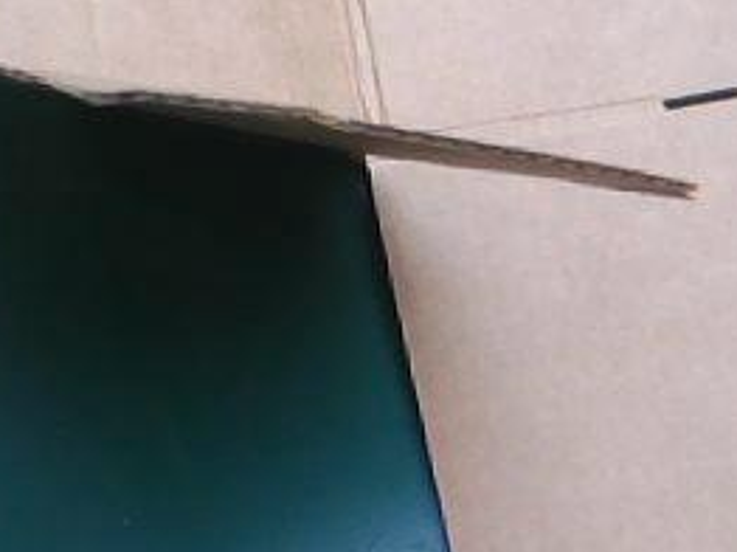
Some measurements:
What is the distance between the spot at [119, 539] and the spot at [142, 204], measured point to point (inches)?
2.7
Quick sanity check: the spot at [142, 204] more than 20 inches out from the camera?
No.
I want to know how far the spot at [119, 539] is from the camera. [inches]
9.5
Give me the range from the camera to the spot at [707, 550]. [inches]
9.5
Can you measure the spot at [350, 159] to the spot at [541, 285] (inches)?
1.8
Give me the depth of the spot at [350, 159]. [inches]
10.9
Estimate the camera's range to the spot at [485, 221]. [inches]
10.7
